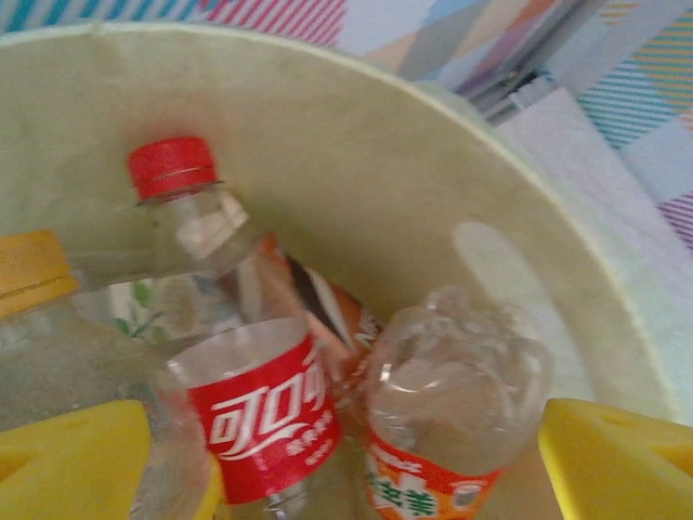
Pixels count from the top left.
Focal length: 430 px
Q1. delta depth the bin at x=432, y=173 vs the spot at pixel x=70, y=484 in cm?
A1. 8.9

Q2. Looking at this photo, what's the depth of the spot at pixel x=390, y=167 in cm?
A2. 16.5

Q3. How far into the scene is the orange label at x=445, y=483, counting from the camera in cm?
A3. 14.8

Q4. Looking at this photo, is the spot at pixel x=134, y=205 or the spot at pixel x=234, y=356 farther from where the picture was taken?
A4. spot at pixel x=134, y=205

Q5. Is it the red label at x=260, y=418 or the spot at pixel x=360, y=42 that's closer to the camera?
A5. red label at x=260, y=418

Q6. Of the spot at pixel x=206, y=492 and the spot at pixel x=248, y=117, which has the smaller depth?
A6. spot at pixel x=206, y=492

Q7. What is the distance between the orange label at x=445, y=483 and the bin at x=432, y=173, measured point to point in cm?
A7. 11.1

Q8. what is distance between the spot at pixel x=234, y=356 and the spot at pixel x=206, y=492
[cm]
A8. 4.3

